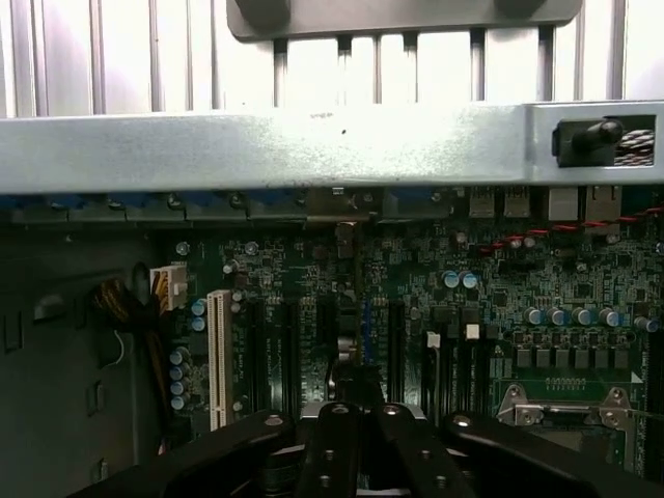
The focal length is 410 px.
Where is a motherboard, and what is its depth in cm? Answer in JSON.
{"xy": [480, 310], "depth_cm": 23.1}
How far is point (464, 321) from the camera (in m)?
0.226
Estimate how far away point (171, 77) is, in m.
0.259
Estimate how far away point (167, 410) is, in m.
0.243
